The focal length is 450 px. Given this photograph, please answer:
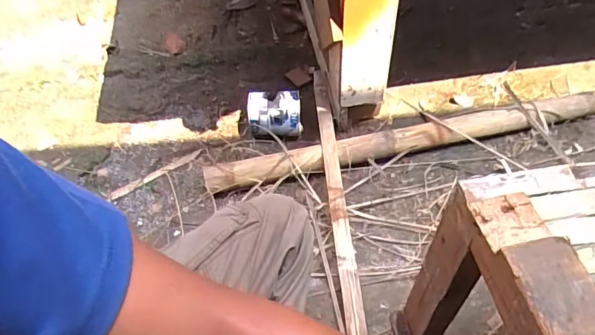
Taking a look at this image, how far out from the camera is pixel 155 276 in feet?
0.94

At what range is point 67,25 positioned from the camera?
60.09 inches

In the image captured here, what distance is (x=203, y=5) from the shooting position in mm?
1623

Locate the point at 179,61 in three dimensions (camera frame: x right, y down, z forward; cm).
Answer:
(-35.5, -32.0, 135.3)

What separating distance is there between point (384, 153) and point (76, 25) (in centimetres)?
114.7

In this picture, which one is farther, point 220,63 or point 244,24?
point 244,24

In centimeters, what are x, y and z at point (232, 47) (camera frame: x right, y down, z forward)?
(-20.1, -36.9, 138.5)

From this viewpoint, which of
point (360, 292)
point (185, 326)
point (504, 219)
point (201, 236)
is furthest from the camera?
point (360, 292)

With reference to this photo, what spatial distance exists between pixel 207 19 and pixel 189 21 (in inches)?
3.73

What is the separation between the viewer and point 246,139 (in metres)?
1.16

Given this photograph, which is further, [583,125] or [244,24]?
[244,24]

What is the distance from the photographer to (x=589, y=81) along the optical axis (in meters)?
1.25

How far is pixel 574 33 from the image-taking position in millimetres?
1341

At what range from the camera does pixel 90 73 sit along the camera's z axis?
1.32m

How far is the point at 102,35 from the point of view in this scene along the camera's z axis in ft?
4.80

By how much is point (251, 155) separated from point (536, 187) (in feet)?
2.32

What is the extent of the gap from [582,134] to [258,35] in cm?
95.3

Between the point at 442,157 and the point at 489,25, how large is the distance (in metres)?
0.59

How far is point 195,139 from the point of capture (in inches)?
46.00

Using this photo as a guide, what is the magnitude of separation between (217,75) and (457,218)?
952mm

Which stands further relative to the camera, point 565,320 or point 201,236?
point 201,236

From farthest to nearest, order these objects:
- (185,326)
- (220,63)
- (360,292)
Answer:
(220,63) → (360,292) → (185,326)

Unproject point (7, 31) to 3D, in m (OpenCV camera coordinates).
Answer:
(-0.996, -0.467, 1.548)
